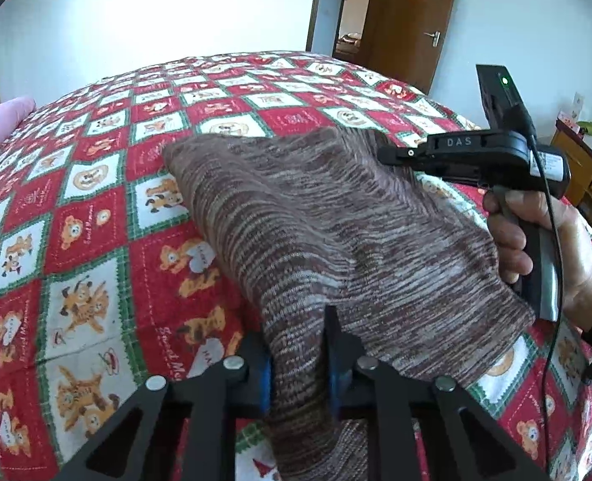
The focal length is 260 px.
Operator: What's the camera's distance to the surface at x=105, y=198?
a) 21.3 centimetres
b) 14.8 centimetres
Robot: a) 21.3 centimetres
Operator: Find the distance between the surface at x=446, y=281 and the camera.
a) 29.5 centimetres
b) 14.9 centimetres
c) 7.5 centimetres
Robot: b) 14.9 centimetres
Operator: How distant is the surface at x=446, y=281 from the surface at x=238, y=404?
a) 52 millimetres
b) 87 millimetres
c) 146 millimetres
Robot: c) 146 millimetres
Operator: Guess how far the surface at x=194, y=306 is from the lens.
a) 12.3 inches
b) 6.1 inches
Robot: b) 6.1 inches
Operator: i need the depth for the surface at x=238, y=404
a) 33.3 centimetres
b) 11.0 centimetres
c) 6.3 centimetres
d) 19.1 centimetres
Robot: c) 6.3 centimetres
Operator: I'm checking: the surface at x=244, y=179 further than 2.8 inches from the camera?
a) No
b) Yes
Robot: b) Yes
